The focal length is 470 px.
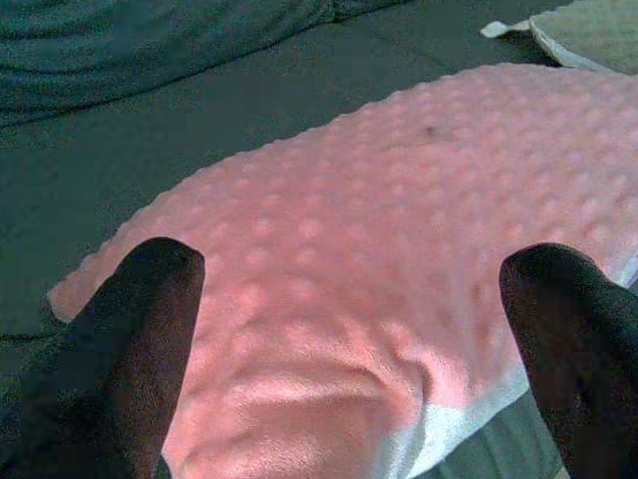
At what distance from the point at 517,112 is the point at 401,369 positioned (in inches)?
7.78

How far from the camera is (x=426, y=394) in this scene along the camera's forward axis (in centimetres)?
15.9

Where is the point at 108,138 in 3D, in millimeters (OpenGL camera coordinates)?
(-189, 91, -421)

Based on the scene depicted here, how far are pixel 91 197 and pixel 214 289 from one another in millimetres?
238

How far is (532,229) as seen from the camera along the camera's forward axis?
211mm

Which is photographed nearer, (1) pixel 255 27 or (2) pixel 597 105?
(2) pixel 597 105

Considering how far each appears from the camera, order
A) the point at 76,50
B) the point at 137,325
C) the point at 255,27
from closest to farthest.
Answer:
the point at 137,325, the point at 76,50, the point at 255,27

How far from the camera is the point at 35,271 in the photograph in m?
0.32

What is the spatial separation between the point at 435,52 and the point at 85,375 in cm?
56.8

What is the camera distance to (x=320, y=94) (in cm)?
47.4

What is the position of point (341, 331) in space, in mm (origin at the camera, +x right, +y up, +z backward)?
(8, -32, -162)

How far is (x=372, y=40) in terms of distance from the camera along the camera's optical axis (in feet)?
1.85

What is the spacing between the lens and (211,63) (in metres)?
0.51

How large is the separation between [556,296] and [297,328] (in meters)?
0.10

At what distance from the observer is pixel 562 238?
208mm

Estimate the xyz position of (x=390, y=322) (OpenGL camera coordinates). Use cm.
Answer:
(2.6, -3.0, -16.8)

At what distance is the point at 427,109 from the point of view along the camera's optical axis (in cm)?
28.9

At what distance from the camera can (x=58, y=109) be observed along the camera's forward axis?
0.44 metres

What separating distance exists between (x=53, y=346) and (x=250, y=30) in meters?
0.52

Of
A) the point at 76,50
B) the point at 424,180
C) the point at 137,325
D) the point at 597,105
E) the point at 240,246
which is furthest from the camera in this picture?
the point at 76,50

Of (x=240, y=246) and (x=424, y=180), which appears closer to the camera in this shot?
(x=240, y=246)

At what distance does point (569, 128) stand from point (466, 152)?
0.07 m

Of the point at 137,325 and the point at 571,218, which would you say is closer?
the point at 137,325
